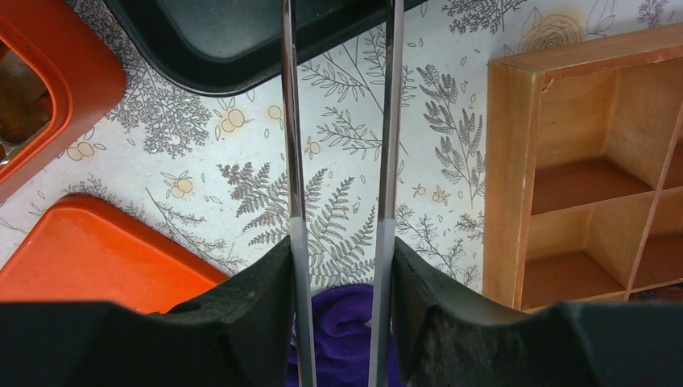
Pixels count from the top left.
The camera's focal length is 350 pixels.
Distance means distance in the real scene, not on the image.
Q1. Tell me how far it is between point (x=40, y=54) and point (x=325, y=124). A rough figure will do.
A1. 14 cm

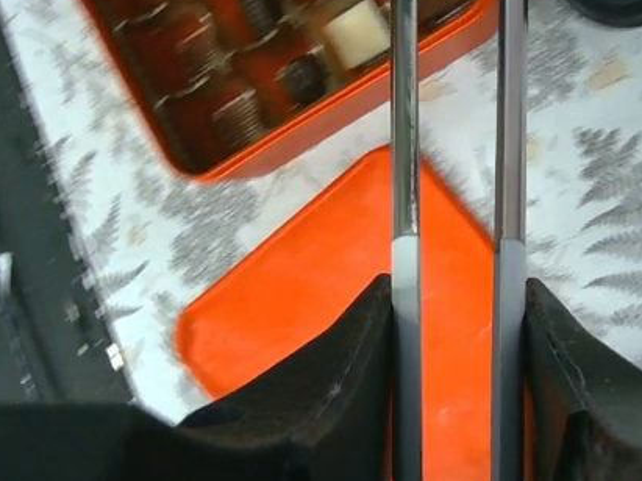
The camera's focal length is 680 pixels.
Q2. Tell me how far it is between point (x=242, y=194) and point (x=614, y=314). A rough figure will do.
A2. 22 cm

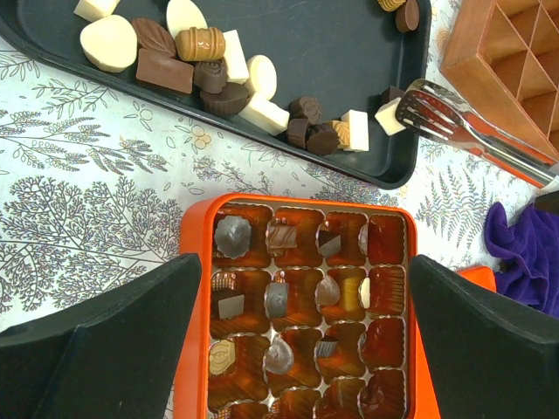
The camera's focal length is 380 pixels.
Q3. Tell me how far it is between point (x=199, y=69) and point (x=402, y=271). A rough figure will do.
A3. 22 cm

